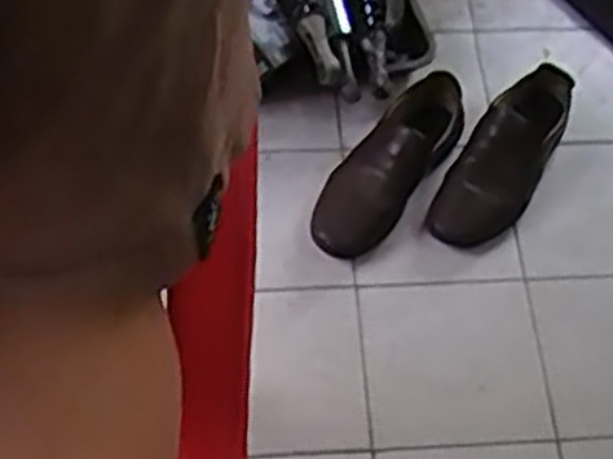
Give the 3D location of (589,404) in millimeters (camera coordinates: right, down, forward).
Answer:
(321, 198, 1085)

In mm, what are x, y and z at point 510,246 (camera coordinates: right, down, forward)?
(242, 20, 1149)

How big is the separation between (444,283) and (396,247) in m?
0.07

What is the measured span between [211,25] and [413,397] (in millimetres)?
773

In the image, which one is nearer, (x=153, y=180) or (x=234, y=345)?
(x=153, y=180)

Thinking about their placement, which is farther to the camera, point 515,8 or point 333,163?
point 515,8

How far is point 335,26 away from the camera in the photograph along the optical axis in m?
1.23

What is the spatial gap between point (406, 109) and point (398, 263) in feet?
0.61

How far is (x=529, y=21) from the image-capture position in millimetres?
1411

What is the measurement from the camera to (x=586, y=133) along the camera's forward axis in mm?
1295

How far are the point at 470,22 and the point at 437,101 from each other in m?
0.23

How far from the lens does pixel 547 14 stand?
1.38 metres

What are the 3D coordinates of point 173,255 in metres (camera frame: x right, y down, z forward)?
(-0.046, 0.009, 0.343)

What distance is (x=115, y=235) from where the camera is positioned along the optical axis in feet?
1.03

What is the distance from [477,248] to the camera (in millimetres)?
1141

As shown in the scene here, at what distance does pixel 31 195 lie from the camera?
0.939ft

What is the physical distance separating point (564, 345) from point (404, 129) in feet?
1.03

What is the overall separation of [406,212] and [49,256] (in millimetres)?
871

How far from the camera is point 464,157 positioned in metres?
1.15

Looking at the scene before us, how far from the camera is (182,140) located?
12.76 inches

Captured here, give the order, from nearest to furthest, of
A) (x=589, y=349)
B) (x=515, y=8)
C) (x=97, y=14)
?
1. (x=97, y=14)
2. (x=589, y=349)
3. (x=515, y=8)

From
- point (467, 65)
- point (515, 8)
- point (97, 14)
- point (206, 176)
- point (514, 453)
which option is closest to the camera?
point (97, 14)

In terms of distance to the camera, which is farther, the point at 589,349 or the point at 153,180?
the point at 589,349
